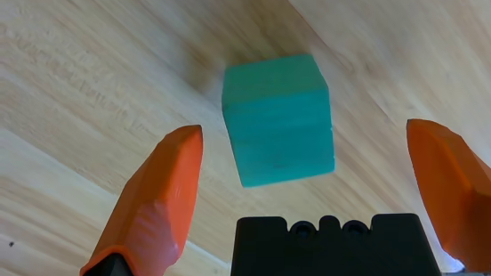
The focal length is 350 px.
Question: What's the minimum gripper opening that fits around the cube? In millimetres, please.
Answer: Roughly 40 millimetres.

Question: distance from camera to the cube? In millimetres, please.
Answer: Roughly 132 millimetres.

